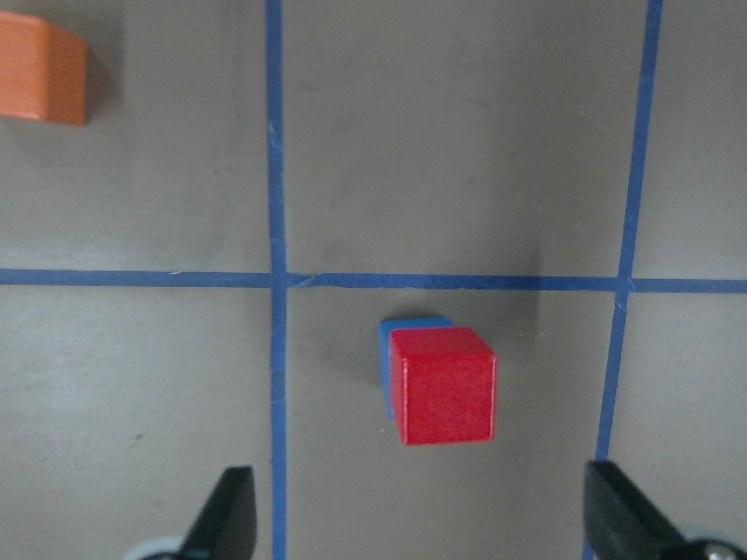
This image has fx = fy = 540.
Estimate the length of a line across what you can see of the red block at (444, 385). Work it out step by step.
Actual span ≈ 6.5 cm
Edge pixels: (444, 328), (444, 442)
Apparent span = 442 − 328 = 114 px
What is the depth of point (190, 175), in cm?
33.4
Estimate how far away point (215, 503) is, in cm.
12.4
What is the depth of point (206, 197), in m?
0.337
